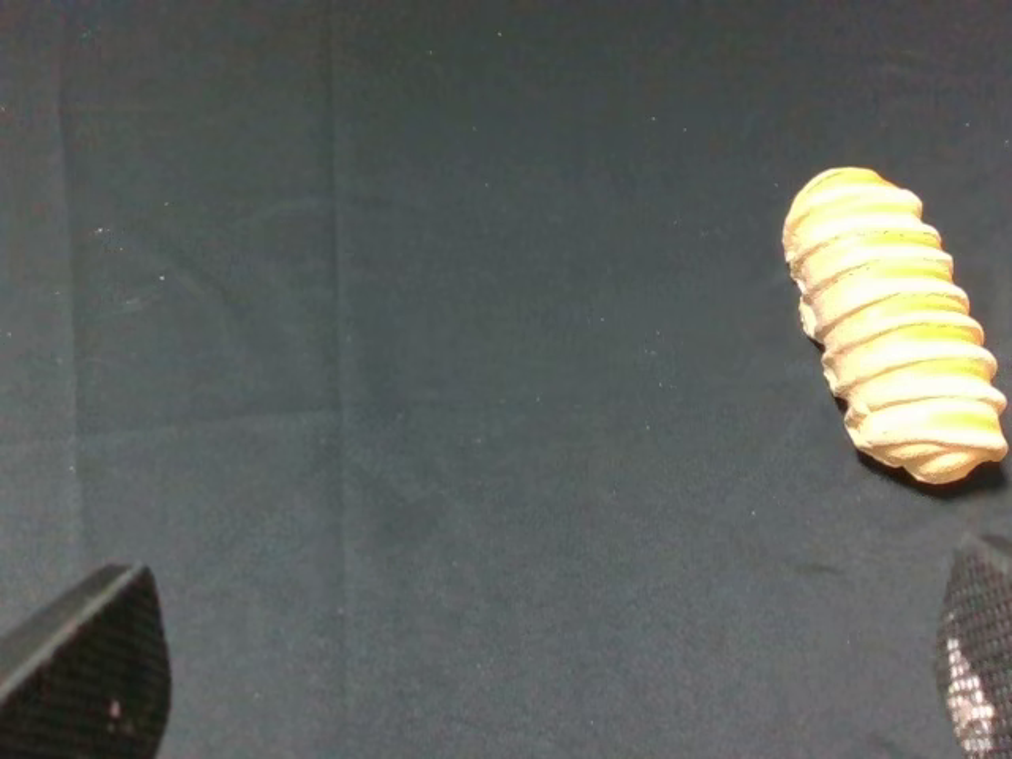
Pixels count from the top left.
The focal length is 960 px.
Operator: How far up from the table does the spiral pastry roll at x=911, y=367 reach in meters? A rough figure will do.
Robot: 0.04 m.
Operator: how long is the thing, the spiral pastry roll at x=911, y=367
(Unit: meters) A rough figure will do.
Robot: 0.14 m.
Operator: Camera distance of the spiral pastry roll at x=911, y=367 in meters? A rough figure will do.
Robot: 0.37 m.
